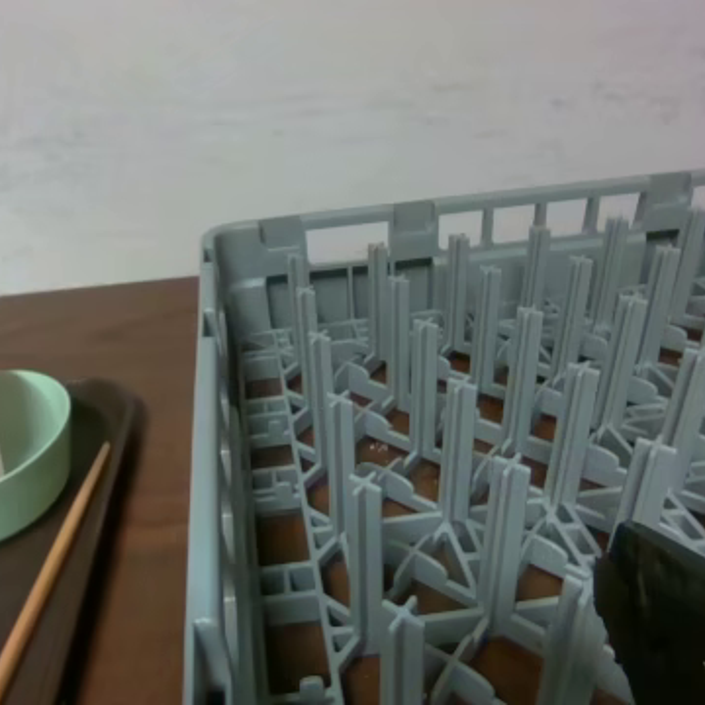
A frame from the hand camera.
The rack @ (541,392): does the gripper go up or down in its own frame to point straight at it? down
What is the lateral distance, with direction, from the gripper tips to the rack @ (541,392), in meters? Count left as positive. -0.150
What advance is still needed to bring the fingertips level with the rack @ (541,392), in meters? 0.252
